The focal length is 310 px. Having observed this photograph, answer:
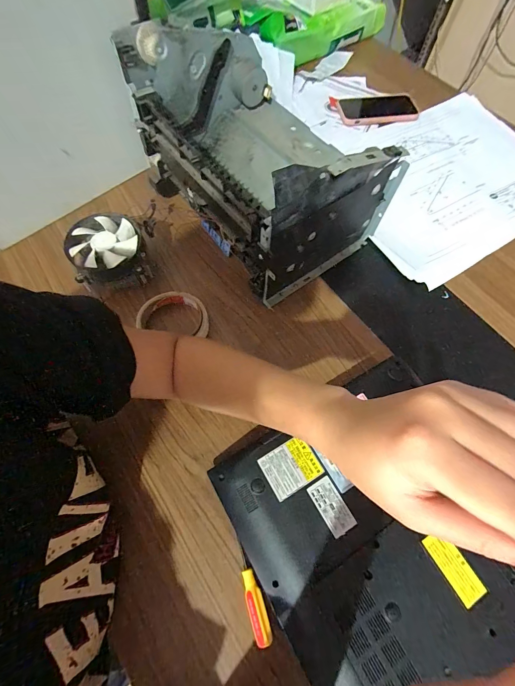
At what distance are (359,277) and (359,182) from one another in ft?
0.49

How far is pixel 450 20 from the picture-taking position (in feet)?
4.25

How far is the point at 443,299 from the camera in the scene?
0.46 meters

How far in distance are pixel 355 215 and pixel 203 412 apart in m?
0.31

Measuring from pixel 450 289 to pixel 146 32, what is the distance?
20.21 inches

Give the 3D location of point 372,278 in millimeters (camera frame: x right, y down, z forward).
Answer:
(172, -98, 466)

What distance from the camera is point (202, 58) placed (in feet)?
1.34

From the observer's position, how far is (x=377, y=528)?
0.30 metres

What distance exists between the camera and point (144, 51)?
0.38 metres

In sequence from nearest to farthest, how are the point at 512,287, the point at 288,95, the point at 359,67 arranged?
the point at 512,287
the point at 288,95
the point at 359,67

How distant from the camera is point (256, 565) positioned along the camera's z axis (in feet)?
0.98

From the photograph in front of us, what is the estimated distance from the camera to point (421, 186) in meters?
0.53

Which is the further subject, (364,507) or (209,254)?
(209,254)

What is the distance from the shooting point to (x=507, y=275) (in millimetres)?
473

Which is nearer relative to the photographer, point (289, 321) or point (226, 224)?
point (226, 224)

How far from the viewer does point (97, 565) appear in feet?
0.91

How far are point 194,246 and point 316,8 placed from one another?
66.8 centimetres

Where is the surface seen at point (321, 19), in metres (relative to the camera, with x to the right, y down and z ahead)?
(0.137, -0.685, 0.657)

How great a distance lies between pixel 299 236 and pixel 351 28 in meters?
0.70

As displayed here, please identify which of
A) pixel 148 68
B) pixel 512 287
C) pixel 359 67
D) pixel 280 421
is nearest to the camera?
pixel 280 421

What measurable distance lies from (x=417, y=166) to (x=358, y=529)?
0.59 meters

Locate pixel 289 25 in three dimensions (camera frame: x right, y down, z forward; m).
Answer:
(0.063, -0.632, 0.618)

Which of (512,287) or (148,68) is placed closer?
(148,68)
